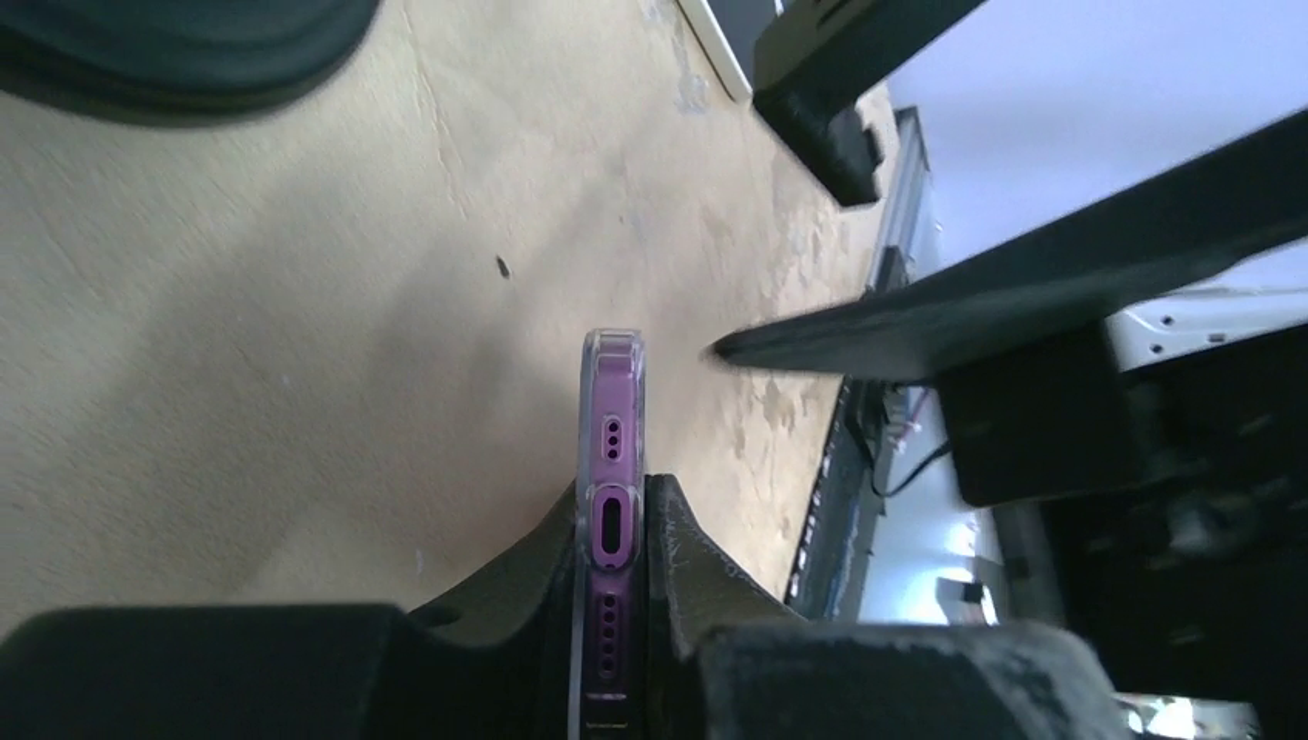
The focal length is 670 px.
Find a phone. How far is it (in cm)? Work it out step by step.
Location: (606, 708)
Edges: (576, 534), (642, 536)
Span in the image = √((642 − 576)² + (536 − 534)²) = 66 px
True span ≈ 1.0 cm
Depth = focal length × true span / span in the image = 670 × 1.0 / 66 = 10.2 cm
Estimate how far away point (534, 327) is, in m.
0.21
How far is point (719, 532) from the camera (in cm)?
32.1
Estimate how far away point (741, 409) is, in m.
0.34
